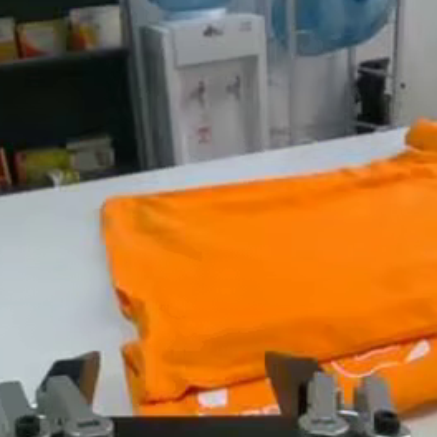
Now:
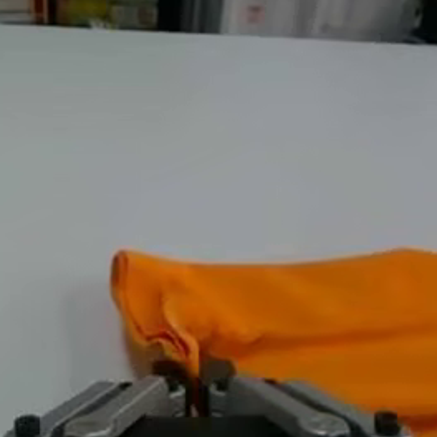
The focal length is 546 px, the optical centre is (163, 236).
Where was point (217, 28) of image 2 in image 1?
[172, 157]
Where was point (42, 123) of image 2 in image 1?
out of view
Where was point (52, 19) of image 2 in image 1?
[14, 179]
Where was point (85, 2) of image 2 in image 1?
[43, 157]
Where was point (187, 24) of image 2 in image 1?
[143, 157]
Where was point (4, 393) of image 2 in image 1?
out of view
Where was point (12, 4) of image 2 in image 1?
out of view
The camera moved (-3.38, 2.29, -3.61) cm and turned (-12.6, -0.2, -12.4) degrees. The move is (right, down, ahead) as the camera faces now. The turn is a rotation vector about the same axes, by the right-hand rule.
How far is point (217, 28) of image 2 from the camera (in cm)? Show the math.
In image 1: (172, 157)
Lens distortion: small
Corrected for the turn = (172, 157) rotated by (12.6, 0.2, 12.4) degrees = (206, 34)
Shift in x = 206 − 217 = -11 px
Pixels from centre = 206 − 163 = 43 px
Depth = (focal length × move right − pixels from centre × move ahead) / shift = (546 × (-3.38) − 43 × (-3.61)) / (-11) = (-1845.48 − (-155.23)) / (-11) = -1690.25 / (-11) = 153.7 cm
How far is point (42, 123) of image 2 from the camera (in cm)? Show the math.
In image 1: out of view, so can't triangulate
Depth ≈ 41.6 cm
